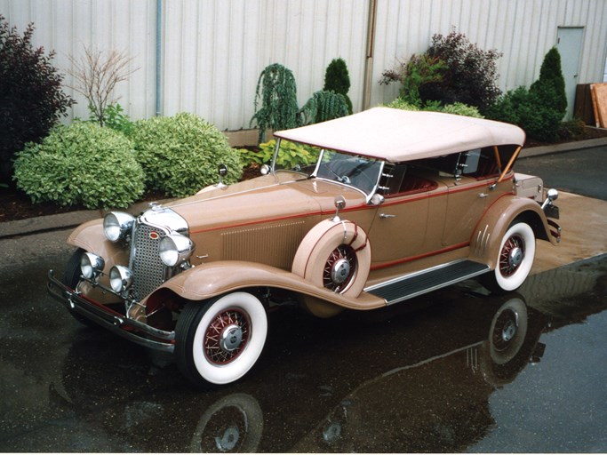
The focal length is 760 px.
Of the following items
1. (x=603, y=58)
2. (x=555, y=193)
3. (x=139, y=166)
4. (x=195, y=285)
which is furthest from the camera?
(x=603, y=58)

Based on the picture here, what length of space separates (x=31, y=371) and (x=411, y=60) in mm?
9498

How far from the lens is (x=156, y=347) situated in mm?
4820

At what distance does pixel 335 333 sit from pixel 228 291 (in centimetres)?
142

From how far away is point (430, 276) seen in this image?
639 cm

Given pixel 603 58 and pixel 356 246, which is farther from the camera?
pixel 603 58

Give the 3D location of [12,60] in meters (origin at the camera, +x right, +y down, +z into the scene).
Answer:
(-3.23, -1.85, 8.47)

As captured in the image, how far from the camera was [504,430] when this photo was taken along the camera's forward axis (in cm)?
468

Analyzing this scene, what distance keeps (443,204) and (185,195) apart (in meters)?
3.81

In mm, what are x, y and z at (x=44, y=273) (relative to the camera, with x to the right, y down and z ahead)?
(-2391, 423, 7047)

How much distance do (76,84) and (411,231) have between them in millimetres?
5406

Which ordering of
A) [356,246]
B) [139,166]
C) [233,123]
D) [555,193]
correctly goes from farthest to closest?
[233,123], [139,166], [555,193], [356,246]

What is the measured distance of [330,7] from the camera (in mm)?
12023

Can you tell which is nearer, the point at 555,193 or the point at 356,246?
the point at 356,246

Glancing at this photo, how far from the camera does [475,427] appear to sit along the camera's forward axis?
4.70m

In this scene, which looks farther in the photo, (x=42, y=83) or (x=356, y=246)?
(x=42, y=83)

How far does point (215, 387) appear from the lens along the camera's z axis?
16.5 feet

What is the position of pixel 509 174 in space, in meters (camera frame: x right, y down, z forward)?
(1.91, -0.49, 7.07)

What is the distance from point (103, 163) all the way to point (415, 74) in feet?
20.2

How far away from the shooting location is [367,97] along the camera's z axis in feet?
42.4

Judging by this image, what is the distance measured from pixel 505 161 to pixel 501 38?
8.39 m

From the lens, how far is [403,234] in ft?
20.5

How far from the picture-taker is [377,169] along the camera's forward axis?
19.9 feet
